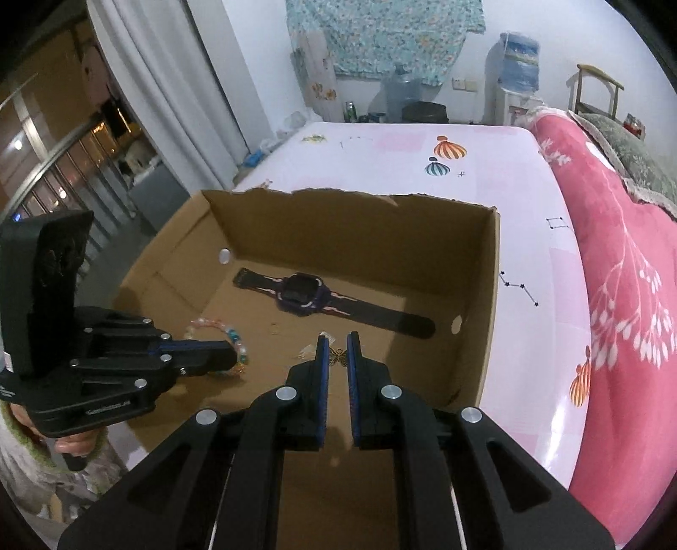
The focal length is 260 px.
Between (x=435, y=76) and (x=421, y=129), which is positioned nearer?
(x=421, y=129)

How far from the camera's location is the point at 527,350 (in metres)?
0.176

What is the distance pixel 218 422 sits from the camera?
0.063 m

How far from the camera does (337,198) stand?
0.617 feet

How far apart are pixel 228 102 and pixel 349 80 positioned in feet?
2.835

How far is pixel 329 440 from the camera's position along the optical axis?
182 mm

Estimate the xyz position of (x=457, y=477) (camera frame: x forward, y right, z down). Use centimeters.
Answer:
(5.4, 3.6, 5.9)

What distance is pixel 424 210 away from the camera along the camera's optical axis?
0.534ft

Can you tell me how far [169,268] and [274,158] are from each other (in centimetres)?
36.4

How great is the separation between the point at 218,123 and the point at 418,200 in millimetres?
1740

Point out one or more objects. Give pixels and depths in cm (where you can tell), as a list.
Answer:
- pink blanket [626,275]
- tiny gold butterfly charm [337,356]: 22.4 cm
- open cardboard box [493,262]: 12.1 cm
- black-and-purple watch [303,292]: 25.7 cm
- pastel bead bracelet [235,339]
- pale pink table [423,144]: 42.0 cm

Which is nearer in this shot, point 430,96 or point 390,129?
point 390,129

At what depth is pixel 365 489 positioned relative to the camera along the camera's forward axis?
15.1 centimetres

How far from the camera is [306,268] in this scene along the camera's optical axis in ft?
0.925

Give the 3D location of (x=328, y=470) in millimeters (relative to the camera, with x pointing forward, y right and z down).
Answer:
(166, -7, 152)

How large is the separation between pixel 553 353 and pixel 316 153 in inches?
19.59

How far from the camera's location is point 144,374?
10.5 centimetres

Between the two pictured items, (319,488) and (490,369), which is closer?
(319,488)
